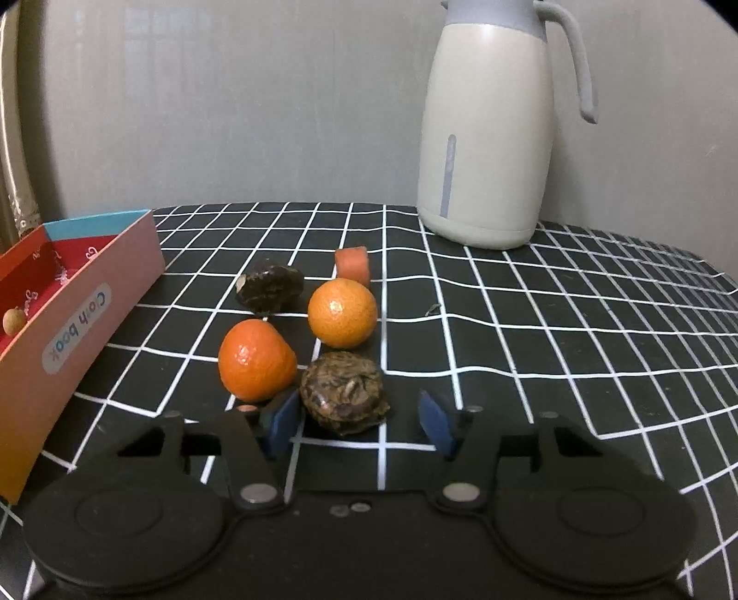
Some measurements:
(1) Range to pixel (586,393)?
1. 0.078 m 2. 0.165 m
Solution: 2.
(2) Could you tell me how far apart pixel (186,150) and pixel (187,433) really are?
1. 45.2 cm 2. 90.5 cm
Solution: 1.
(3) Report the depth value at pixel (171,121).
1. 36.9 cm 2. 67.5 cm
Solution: 1.
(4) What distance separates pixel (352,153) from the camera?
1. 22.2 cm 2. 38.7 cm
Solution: 2.
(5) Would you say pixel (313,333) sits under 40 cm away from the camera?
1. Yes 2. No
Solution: 1.
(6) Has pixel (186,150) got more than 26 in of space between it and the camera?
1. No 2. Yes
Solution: 1.
